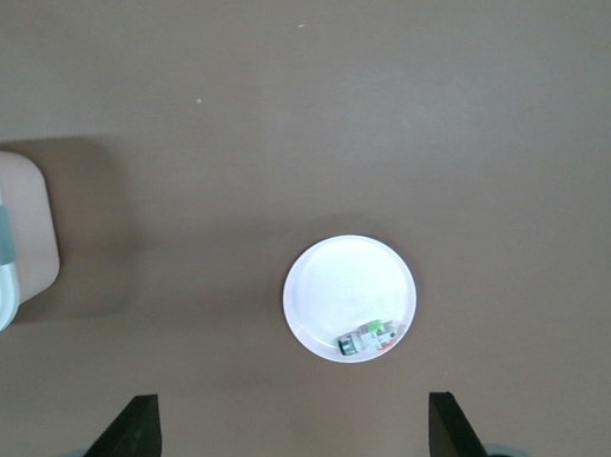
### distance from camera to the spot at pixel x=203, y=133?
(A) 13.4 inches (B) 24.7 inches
(B)

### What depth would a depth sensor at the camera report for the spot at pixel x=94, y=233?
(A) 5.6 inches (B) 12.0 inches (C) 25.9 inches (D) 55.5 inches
(C)

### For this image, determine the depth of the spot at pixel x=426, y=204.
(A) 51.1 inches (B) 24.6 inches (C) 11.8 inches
(B)

